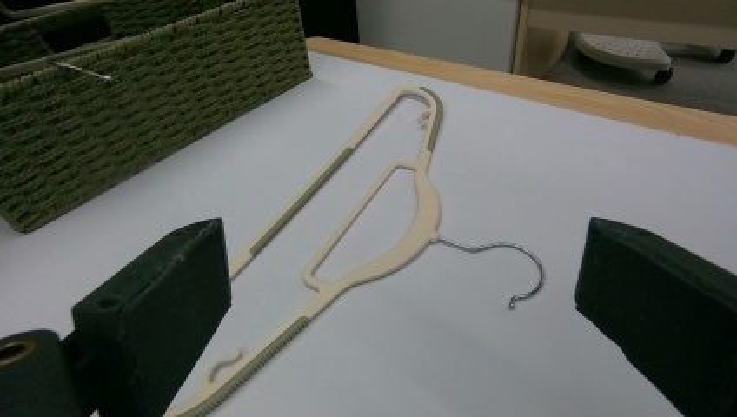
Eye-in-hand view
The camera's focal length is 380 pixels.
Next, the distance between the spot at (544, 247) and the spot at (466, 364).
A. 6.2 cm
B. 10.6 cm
B.
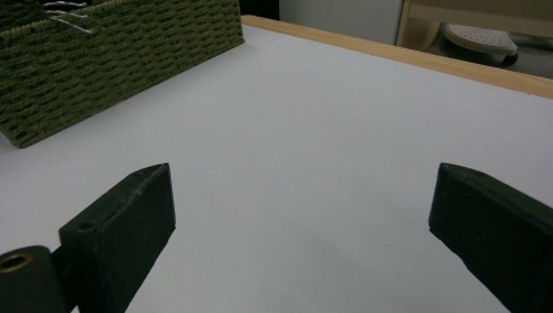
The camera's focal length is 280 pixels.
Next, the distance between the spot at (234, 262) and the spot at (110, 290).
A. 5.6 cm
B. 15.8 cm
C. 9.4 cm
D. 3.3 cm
B.
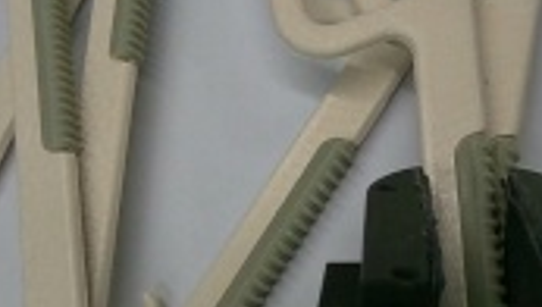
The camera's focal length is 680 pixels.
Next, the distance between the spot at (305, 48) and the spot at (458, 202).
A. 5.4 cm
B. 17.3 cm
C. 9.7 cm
A.
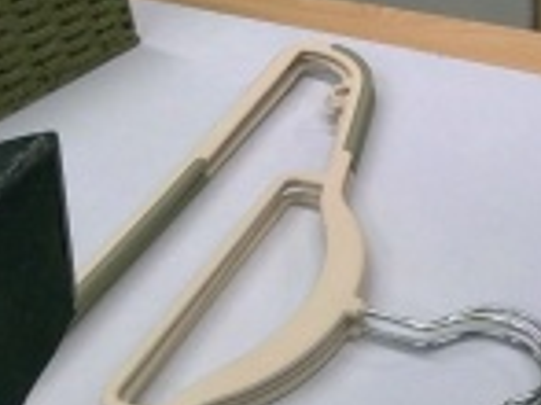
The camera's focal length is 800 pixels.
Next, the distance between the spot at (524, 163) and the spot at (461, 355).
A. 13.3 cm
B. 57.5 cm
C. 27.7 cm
A.
